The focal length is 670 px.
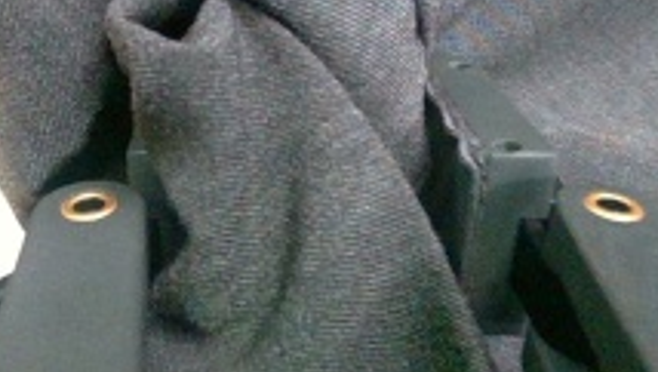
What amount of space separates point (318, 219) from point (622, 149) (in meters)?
0.095

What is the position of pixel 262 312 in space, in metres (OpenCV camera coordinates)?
(-0.008, 0.014, 0.077)

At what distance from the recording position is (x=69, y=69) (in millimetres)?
82

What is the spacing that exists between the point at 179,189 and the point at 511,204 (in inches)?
1.47

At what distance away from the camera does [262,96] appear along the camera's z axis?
3.02 inches

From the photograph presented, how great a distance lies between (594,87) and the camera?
153 millimetres

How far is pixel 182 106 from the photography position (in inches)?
2.93

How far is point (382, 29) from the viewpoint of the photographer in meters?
0.086

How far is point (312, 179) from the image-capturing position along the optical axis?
7.7 centimetres

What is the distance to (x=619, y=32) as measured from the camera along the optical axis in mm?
157

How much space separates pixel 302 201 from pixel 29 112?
38 mm

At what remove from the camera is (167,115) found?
2.95 inches

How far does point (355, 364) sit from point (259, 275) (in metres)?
0.014

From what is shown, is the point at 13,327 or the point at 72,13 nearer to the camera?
the point at 13,327

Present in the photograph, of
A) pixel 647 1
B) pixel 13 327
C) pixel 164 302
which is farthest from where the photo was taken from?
pixel 647 1

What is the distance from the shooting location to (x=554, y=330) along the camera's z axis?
0.076 metres

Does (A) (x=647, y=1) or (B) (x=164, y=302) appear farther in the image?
(A) (x=647, y=1)

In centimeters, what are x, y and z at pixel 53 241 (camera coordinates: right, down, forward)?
(-2.8, 0.6, 6.7)

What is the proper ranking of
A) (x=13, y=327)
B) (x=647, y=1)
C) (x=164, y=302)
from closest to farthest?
(x=13, y=327) → (x=164, y=302) → (x=647, y=1)

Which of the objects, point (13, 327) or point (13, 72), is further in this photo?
point (13, 72)

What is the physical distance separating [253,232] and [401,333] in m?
0.020

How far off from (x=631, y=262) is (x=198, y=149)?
46 mm

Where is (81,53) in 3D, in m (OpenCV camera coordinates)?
(-0.032, -0.017, 0.082)
